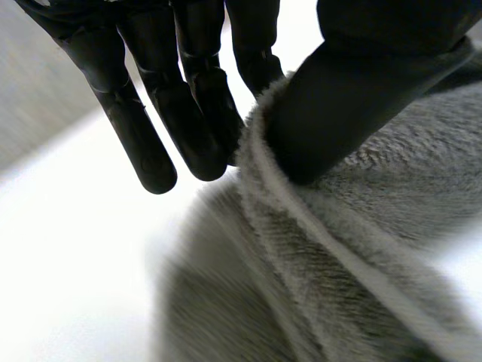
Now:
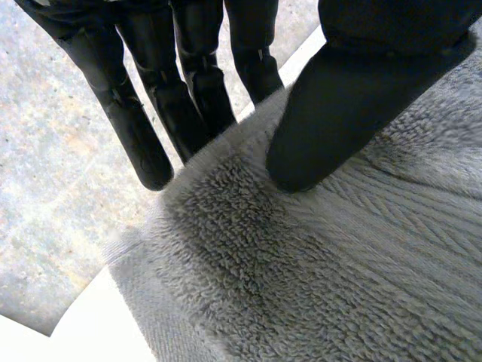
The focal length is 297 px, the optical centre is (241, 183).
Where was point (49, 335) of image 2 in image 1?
out of view
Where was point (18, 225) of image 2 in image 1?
out of view
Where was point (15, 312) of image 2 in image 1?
out of view
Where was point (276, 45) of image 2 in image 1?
hidden
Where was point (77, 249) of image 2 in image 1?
out of view
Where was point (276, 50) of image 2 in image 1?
hidden
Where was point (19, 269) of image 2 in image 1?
out of view
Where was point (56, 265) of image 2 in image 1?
out of view
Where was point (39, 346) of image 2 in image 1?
out of view
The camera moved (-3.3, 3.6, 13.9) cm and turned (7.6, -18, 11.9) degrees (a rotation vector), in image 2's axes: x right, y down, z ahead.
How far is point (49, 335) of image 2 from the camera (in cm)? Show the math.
In image 1: out of view, so can't triangulate
Estimated depth ≈ 44.1 cm
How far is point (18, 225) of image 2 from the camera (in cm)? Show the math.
In image 1: out of view, so can't triangulate
Estimated depth ≈ 41.9 cm
